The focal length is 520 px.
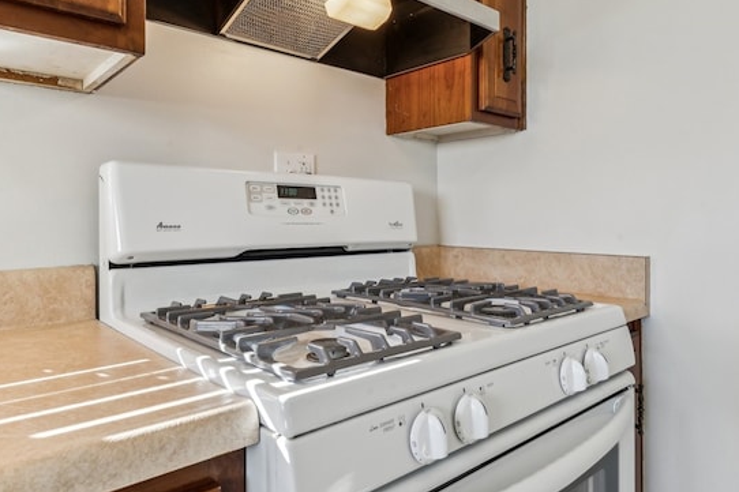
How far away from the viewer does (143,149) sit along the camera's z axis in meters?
1.14

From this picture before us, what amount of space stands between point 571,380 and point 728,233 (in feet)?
1.91

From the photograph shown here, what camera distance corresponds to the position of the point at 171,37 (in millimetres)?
1162

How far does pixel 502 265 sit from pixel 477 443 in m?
0.90

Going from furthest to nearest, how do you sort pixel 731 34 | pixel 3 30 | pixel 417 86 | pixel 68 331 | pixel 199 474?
pixel 417 86 > pixel 731 34 > pixel 68 331 > pixel 3 30 > pixel 199 474

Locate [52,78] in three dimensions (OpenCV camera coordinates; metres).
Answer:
(-0.60, -0.32, 1.00)

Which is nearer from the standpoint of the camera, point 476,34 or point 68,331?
point 68,331

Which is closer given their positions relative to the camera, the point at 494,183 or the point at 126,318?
the point at 126,318

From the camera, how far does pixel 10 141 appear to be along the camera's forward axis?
0.98 metres

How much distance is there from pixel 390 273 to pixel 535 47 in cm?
77

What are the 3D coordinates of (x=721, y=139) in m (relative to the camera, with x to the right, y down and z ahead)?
(0.78, -0.24, 1.12)

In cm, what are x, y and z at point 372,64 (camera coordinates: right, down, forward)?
(1, -54, 152)

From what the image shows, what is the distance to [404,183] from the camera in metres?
1.50

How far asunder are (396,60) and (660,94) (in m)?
0.69

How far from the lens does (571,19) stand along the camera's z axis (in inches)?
54.1

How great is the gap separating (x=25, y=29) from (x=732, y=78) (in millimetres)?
1333

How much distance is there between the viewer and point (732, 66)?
3.62ft

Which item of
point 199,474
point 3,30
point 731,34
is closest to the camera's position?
point 199,474

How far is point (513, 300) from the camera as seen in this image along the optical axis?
3.29ft

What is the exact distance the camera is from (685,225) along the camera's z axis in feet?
3.88

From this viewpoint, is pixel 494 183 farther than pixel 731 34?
Yes

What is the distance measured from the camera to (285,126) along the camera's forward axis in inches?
54.0

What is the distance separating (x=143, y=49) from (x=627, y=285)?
1177 mm
